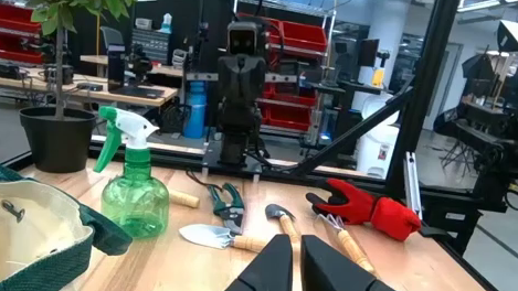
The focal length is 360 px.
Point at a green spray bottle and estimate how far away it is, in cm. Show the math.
Position in the image: (135, 194)
Opposite edges: (120, 109), (140, 237)
Apparent span = √((140 − 120)² + (237 − 109)²) = 130 px
Actual span ≈ 16.6 cm
Distance from the camera = focal length × actual span / apparent span = 360 × 16.6 / 130 = 46.0 cm
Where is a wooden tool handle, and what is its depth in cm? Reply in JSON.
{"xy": [243, 243], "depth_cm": 48.3}
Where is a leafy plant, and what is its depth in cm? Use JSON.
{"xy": [56, 18], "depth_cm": 55.6}
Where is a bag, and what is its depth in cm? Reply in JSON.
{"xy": [2, 233], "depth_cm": 25.9}
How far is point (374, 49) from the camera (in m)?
4.01
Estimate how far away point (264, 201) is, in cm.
66.0
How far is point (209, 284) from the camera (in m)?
0.40
